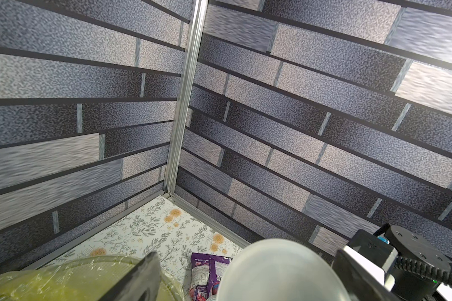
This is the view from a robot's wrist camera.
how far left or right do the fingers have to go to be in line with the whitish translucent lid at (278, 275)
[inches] Right by 0.6 inches
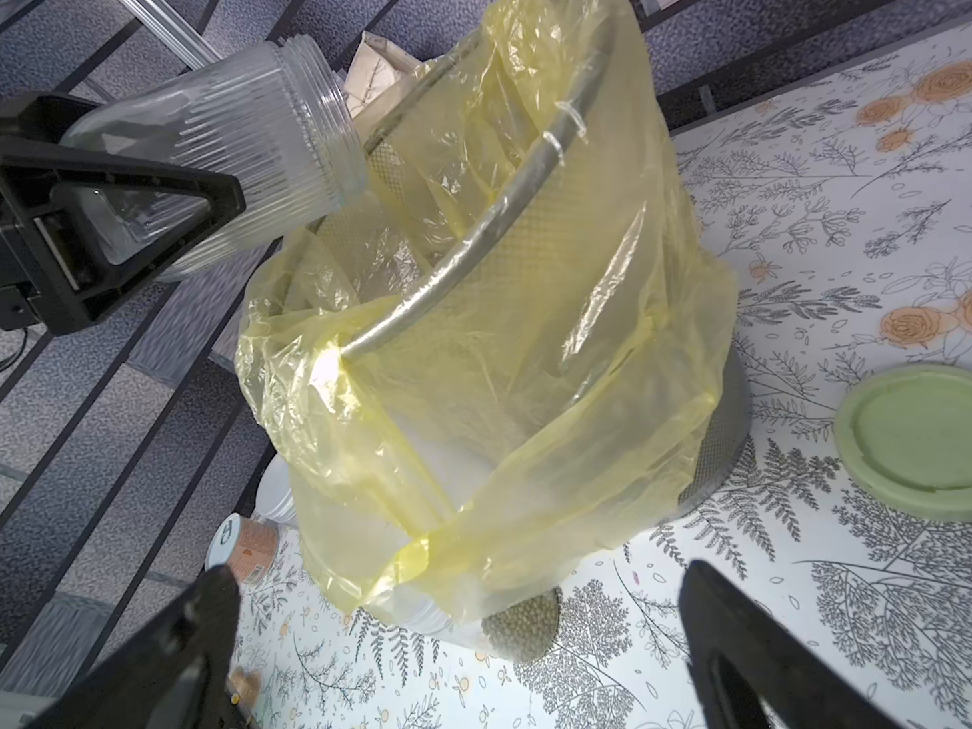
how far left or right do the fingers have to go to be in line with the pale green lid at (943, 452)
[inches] Right by 10.3 inches
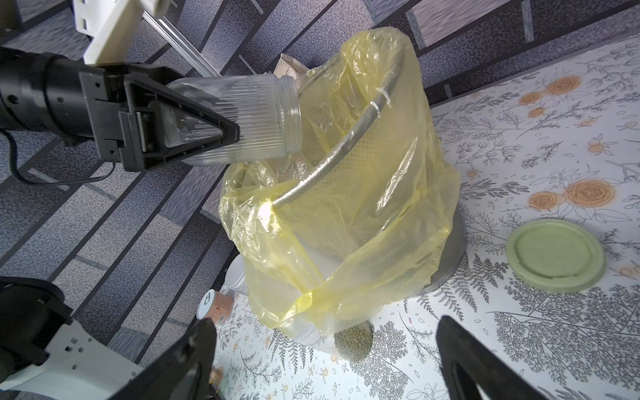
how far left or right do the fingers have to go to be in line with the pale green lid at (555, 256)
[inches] Right by 10.3 inches
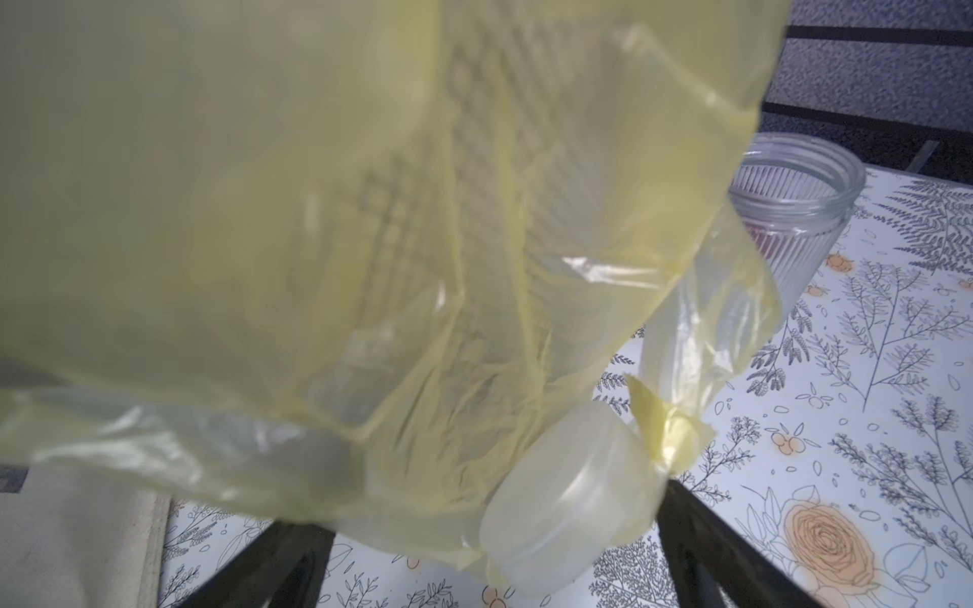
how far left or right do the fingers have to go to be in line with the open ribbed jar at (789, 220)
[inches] Right by 6.2 inches
